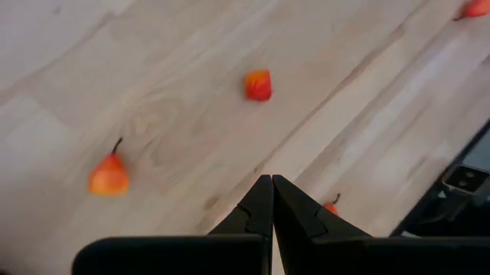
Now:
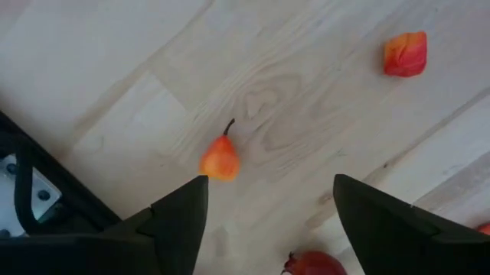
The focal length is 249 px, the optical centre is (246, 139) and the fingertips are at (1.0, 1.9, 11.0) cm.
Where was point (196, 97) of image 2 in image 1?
[81, 118]
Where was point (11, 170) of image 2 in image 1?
out of view
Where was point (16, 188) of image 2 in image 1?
out of view
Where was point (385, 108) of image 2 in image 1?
[251, 125]
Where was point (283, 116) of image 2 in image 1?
[169, 133]
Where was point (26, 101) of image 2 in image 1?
out of view
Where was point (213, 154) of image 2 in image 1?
[102, 172]
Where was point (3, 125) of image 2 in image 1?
out of view
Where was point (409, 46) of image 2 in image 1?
[259, 80]
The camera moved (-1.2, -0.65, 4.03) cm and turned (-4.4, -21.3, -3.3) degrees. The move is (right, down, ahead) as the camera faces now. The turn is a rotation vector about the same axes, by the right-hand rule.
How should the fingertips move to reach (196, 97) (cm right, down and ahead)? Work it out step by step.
In image 1: (81, 118)
Lens distortion: small
Without the rotation = (81, 118) rotated by (4.4, 21.3, 3.3) degrees = (193, 97)
Disparity in x = 193 - 196 = -3 px, too small to triangulate
Depth by eye ≈ 19.9 cm
Right of the camera = (x - centre x) * depth / focal length = (196 - 246) * 19.9 / 249 = -4.0 cm
Down from the camera = (y - centre y) * depth / focal length = (97 - 139) * 19.9 / 249 = -3.4 cm
Offset = (right, down, depth) - fingertips = (-4.0, -3.4, 19.9) - (1.0, 1.9, 11.0) = (-5.0, -5.3, 8.9) cm
Between the fingers? no
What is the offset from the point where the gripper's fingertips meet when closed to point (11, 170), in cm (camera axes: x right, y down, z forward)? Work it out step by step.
In image 1: out of view, so can't triangulate
Depth by eye ≈ 19.8 cm
Right of the camera ≈ -19.0 cm
Down from the camera ≈ 2.5 cm
Offset = (right, down, depth) - fingertips = (-19.0, 2.5, 19.8) - (1.0, 1.9, 11.0) = (-20.0, 0.6, 8.8) cm
Between the fingers? no
